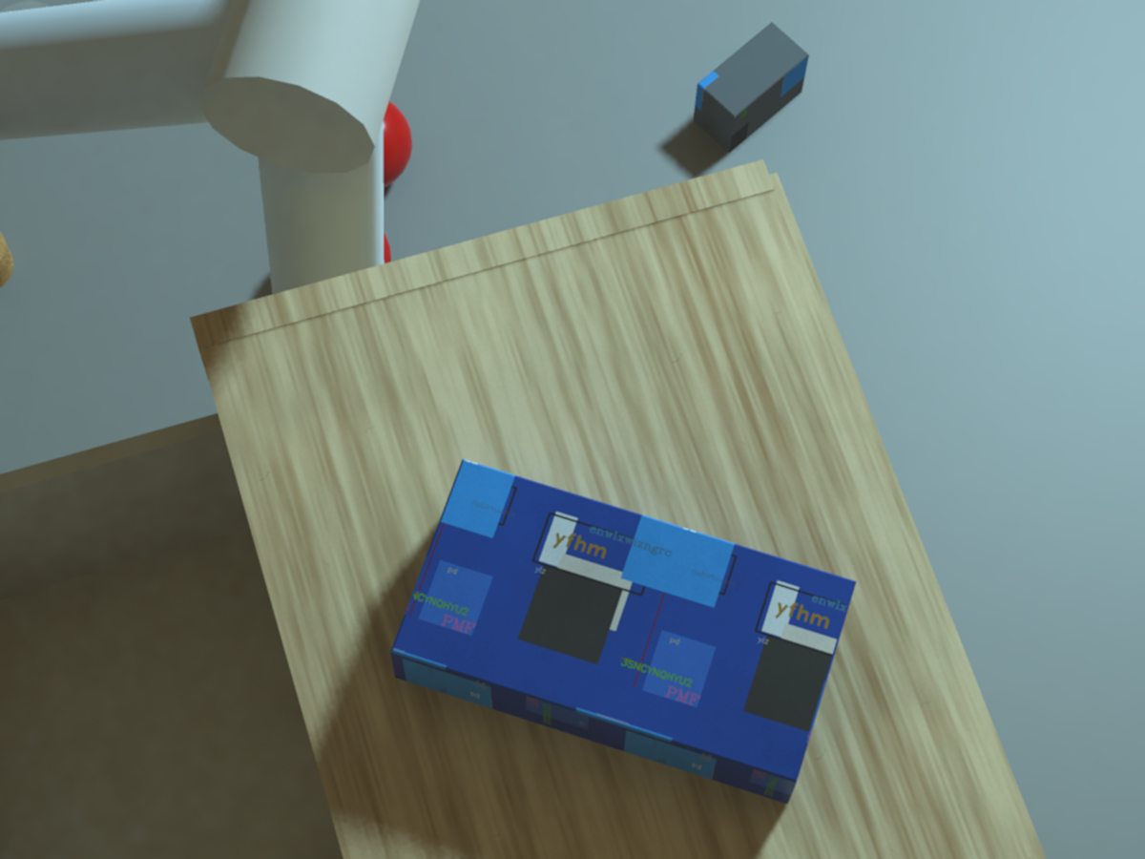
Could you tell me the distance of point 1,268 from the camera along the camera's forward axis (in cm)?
167.7

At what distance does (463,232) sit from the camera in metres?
1.715

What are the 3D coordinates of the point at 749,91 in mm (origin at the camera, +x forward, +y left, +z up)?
(1700, -125, 238)

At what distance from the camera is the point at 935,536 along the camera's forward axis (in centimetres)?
163.1

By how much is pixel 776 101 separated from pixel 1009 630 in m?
0.416

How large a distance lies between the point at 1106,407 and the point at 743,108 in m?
0.326

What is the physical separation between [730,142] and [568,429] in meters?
0.818

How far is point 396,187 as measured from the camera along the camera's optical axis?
1.728 m

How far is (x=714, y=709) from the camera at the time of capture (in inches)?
34.09

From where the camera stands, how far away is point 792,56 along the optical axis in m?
1.712

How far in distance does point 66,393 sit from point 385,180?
266 millimetres

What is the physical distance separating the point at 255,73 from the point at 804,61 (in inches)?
34.73

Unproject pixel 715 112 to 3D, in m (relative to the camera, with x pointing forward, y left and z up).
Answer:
(1.712, -0.101, 0.225)

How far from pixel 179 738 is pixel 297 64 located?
324mm

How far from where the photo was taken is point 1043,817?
5.114 ft

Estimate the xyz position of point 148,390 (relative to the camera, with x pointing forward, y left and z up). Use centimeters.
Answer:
(166.5, 29.2, 2.7)

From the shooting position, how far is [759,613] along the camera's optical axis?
0.880 metres

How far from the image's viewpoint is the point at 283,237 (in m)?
1.043
